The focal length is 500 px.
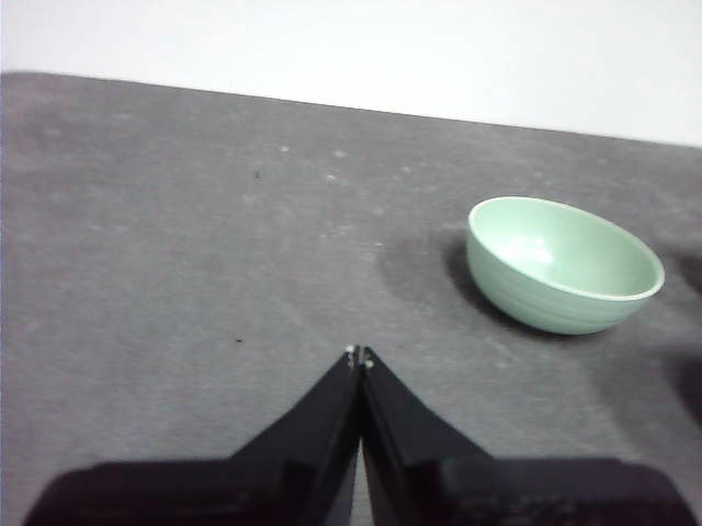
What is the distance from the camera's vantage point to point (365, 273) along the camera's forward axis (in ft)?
1.275

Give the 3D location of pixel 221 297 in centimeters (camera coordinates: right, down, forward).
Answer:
(-9.3, 2.3, 33.6)

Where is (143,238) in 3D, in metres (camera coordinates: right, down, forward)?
(-0.164, -0.019, 0.379)

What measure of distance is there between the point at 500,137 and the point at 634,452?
56.1 cm

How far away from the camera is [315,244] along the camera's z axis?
0.411 metres

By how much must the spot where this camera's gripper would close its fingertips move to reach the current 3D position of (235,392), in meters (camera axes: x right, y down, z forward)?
(-0.067, 0.043, 0.138)

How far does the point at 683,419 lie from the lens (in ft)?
1.019

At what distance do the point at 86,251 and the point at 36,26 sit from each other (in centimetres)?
47.5

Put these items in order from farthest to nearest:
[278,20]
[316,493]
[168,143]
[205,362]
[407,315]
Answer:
[278,20], [168,143], [407,315], [205,362], [316,493]

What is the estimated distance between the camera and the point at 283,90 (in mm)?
736

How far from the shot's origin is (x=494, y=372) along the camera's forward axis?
1.045 ft

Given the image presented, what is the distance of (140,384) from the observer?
266 millimetres

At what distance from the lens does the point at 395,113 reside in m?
0.774

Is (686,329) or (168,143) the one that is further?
(168,143)

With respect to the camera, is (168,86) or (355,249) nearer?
(355,249)

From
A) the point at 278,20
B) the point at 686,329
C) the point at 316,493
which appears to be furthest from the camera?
the point at 278,20

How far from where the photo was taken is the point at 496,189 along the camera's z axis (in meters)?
0.582

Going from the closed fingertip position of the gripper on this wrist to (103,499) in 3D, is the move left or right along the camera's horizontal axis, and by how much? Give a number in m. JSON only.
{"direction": "left", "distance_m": 0.027}

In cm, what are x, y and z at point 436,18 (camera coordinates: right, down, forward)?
(10.9, -35.0, 71.1)

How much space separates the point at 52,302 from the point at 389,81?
1.920 ft

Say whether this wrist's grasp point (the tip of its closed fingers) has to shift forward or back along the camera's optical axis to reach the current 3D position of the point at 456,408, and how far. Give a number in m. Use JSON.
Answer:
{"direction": "forward", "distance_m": 0.154}

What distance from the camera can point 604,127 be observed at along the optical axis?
84.0cm

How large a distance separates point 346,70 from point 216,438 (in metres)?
0.615

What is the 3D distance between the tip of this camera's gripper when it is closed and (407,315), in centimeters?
22.3

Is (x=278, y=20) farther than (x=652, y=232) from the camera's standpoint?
Yes

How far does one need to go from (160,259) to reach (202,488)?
0.334 metres

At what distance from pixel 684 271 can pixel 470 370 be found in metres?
0.306
